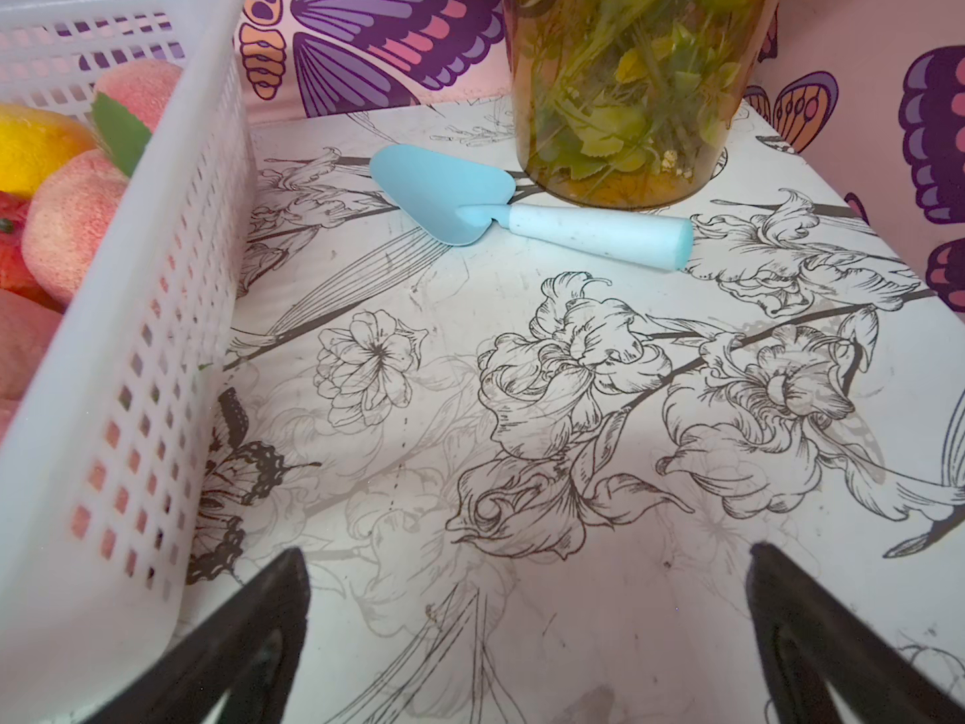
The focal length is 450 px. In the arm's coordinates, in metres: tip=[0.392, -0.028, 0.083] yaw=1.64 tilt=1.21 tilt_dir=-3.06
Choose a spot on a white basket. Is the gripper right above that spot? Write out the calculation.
White basket: at (66, 617)
Going straight down, the gripper lands at: (537, 642)
Gap right in the picture ~ -0.100 m
Gap up in the picture ~ -0.006 m (measured parallel to the ground, though from here the point appears above the landing spot)
Picture right, in the arm's axes = (cos(yaw), sin(yaw)) = (cos(1.64), sin(1.64)) = (-0.069, 0.998)
Picture up, in the arm's axes = (-sin(yaw), cos(yaw)) = (-0.998, -0.069)
Move = gap right * picture right + gap up * picture up = -0.100 * (-0.069, 0.998) + (-0.006) * (-0.998, -0.069) = (0.013, -0.099) m
Goal = tip + move = (0.392, -0.028) + (0.013, -0.099) = (0.405, -0.127) m
Length of the move = sqrt(0.013**2 + (-0.099)**2) = 0.100 m
Lined up (within 0.02 m)? 0.100 >= 0.02, so no
